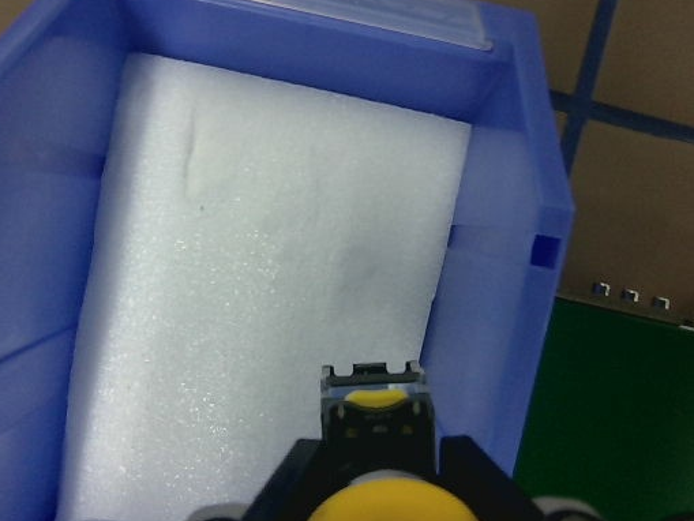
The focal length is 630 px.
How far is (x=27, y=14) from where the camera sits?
227 mm

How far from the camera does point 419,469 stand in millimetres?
147

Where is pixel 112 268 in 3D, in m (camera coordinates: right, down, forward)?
(-0.113, 0.004, 0.302)

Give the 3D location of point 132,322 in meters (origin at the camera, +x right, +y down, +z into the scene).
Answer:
(-0.103, 0.030, 0.304)

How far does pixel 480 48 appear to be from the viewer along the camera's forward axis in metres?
0.271

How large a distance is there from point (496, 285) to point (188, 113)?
16.8cm

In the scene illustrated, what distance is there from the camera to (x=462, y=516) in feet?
0.392

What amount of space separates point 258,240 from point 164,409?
94 mm

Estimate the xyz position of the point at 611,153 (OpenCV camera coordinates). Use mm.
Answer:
(144, -58, 346)

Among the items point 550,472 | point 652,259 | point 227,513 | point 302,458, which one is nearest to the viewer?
point 227,513

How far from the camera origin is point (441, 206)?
1.018 feet

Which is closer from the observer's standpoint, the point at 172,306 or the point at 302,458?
the point at 302,458

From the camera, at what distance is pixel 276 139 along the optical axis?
304mm

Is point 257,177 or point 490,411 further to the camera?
point 257,177

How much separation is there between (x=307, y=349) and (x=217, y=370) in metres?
0.045

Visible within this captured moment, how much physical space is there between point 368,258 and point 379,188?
3.4 centimetres

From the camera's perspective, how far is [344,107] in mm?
306

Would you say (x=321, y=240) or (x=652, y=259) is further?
(x=652, y=259)

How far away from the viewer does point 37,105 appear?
0.755 feet

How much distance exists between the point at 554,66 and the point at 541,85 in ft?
0.338

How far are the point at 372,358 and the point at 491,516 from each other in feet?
0.625

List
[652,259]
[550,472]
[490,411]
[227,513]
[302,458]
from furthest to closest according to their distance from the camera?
[652,259] > [550,472] > [490,411] > [302,458] > [227,513]

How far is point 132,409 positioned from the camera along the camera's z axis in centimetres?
30.7
